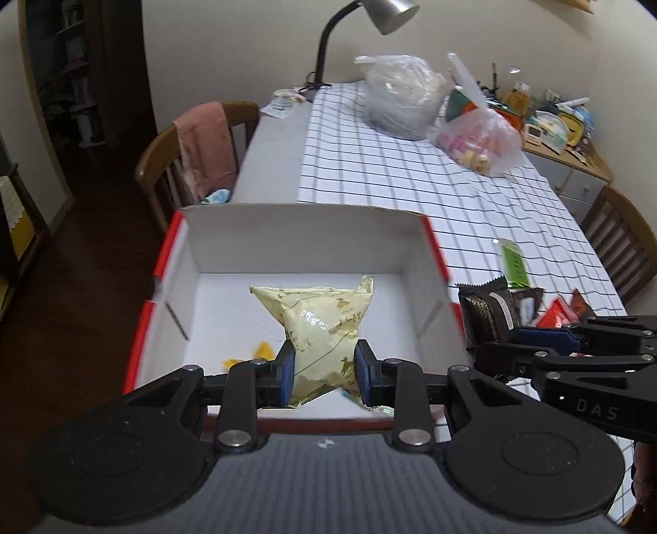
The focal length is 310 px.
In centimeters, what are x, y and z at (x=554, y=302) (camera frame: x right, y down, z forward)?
(33.3, 4.2, 35.3)

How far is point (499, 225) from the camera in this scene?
52.0cm

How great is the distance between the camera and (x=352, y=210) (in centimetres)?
33.0

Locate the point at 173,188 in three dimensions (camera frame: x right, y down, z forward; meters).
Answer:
(-0.370, -0.208, 0.665)

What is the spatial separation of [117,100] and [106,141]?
0.387 meters

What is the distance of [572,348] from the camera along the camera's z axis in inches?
5.54

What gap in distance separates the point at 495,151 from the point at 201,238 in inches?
25.60

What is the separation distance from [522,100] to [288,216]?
0.995 m

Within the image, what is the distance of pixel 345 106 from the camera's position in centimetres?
77.8

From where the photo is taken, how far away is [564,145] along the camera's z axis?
799mm

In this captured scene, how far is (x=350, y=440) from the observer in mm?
60

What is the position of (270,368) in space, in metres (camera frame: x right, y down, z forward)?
(-0.019, 0.034, 0.106)

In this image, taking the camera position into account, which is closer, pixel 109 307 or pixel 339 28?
pixel 339 28

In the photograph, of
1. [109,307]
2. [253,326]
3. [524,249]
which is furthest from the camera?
[109,307]

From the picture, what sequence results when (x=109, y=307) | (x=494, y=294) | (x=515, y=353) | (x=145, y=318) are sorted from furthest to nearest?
(x=109, y=307), (x=145, y=318), (x=494, y=294), (x=515, y=353)

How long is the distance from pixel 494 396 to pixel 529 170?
90.1 cm

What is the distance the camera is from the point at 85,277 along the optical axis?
1195mm

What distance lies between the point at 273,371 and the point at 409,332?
285 mm

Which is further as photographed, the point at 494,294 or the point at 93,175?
the point at 93,175

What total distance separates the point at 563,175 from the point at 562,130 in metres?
0.171

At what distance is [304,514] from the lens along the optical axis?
40 millimetres

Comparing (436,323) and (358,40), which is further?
(358,40)

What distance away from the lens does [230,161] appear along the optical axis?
787mm
